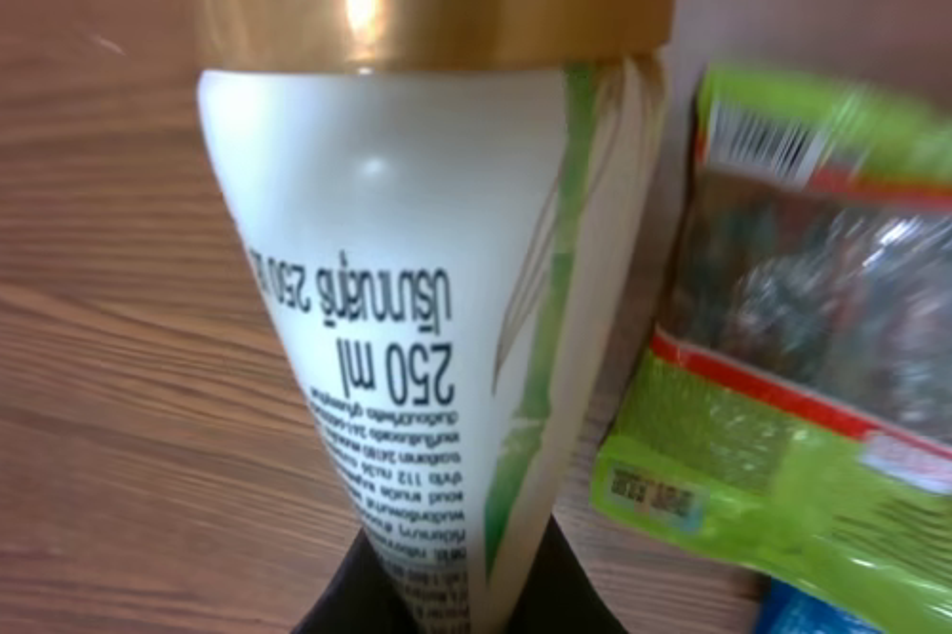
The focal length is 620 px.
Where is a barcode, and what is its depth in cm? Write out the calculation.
Position in the image: (768, 147)
Endpoints: (754, 176), (771, 118)
Apparent size = √((771 − 754)² + (176 − 118)²) = 60 px
Actual size ≈ 2.1 cm
Distance = focal length × actual size ÷ apparent size = 620 × 2.1 ÷ 60 = 21.7 cm
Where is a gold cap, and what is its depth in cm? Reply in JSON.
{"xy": [307, 8], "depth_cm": 5.3}
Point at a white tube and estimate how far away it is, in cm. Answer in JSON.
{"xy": [435, 193], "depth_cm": 5.3}
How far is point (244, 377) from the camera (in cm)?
30.6
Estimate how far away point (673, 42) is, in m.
0.228
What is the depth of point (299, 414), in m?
0.303
